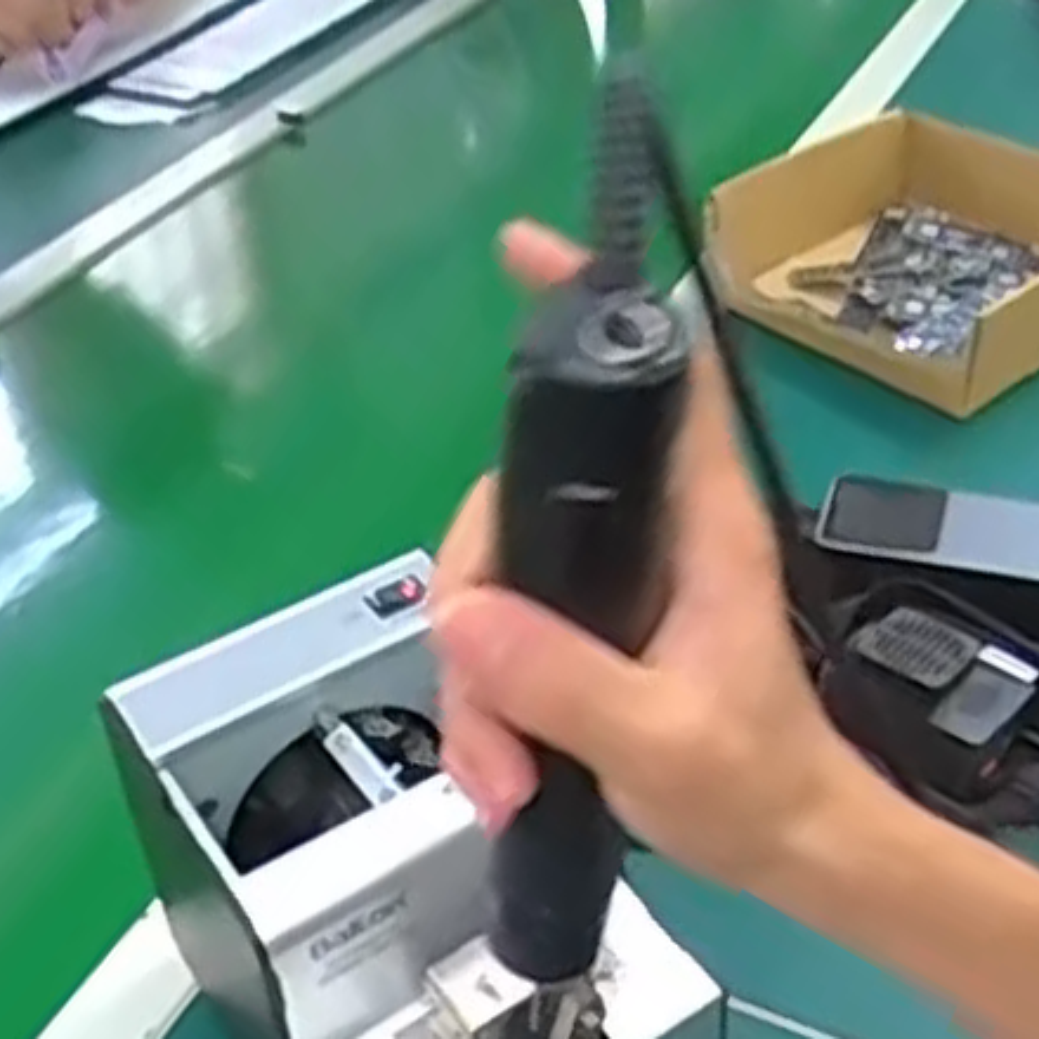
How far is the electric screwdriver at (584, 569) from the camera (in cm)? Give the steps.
Edges: (630, 63), (537, 983)
True size parallel to the image plane ≈ 20.6 cm
Size in the image = sqrt((630 - 537)^2 + (983 - 63)^2) = 925 px
Focal length ≈ 1480 px
Distance = focal length * true size / size in the image = 1480 * 20.6 / 925 = 33.0 cm
